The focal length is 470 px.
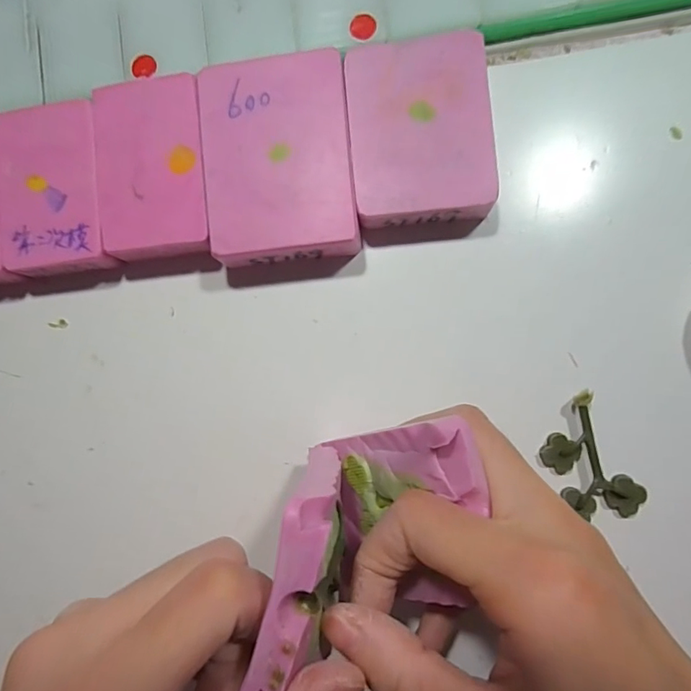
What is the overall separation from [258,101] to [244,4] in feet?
0.179

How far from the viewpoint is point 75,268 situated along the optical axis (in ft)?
0.628

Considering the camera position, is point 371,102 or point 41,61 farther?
point 41,61

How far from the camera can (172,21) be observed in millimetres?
200

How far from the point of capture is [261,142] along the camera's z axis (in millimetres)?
180

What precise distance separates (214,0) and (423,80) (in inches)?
3.99

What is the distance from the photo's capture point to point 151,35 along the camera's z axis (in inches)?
7.95

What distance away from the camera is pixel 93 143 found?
0.188 metres

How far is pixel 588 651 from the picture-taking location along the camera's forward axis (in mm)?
101

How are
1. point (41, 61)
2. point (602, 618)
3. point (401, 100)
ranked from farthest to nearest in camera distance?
point (41, 61) → point (401, 100) → point (602, 618)

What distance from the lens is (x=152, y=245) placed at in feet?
0.610

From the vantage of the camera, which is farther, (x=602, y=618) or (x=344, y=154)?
(x=344, y=154)

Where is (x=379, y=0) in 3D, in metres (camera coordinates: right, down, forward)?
(0.014, -0.142, 0.193)

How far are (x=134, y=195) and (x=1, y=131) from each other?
0.216 ft

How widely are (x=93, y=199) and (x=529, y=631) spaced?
20.5cm

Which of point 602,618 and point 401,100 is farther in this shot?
point 401,100

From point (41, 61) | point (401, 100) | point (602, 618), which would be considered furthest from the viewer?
point (41, 61)

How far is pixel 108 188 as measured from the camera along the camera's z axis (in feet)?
0.612

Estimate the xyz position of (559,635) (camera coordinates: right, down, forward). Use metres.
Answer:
(0.047, 0.064, 0.103)

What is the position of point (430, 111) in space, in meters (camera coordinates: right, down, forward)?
(0.032, -0.087, 0.175)

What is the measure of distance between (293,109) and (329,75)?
19 millimetres

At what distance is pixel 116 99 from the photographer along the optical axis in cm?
18.7

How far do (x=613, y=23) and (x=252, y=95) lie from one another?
0.149 metres
